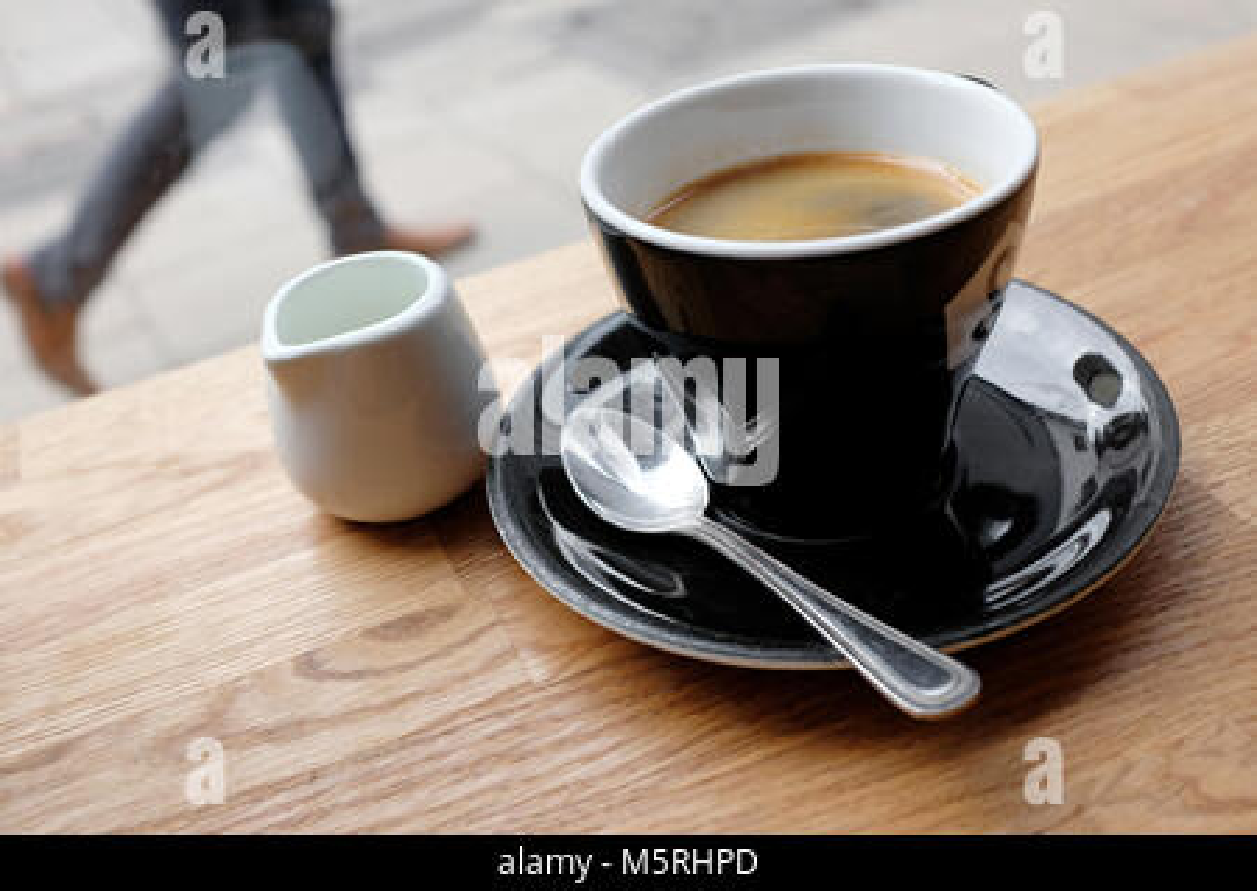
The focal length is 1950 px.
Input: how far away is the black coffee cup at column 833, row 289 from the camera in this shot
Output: The black coffee cup at column 833, row 289 sits about 38.1 centimeters away.
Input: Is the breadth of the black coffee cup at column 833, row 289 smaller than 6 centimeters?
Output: No
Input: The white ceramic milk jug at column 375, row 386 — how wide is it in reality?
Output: The white ceramic milk jug at column 375, row 386: about 4.9 centimeters.
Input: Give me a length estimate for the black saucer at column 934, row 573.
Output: Roughly 14.2 centimeters at its longest.
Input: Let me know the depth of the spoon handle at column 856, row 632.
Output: The depth is 37.8 centimeters.
